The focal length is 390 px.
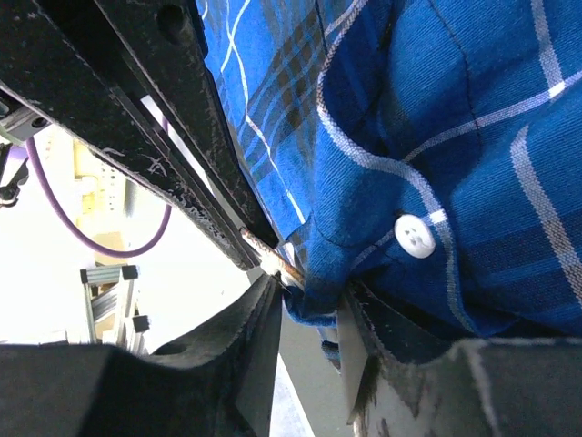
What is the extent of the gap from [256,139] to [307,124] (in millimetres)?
46

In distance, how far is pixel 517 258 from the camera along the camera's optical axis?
85 mm

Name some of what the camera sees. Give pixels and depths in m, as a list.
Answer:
- white button (415,235): 0.097 m
- shirt (466,137): 0.095 m
- brooch (269,258): 0.137 m

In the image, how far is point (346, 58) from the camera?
0.297 feet

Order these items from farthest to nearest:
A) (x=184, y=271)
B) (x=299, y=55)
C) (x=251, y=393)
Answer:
(x=184, y=271), (x=299, y=55), (x=251, y=393)

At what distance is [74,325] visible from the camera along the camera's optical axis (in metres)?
1.980

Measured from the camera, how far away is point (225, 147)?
121mm

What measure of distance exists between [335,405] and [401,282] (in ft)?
0.540

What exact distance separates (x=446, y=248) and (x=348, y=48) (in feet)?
0.171

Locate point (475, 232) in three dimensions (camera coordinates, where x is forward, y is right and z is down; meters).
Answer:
(0.089, 0.043, 0.003)

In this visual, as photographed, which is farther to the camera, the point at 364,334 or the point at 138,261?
the point at 138,261

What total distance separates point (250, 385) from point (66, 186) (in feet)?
2.425

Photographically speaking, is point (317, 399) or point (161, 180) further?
point (317, 399)

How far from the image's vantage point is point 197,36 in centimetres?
10.5

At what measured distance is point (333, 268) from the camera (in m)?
0.108

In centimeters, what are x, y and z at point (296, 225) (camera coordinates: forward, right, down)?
(18.3, 0.3, 0.3)

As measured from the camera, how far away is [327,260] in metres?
0.107

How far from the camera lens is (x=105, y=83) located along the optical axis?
0.323ft
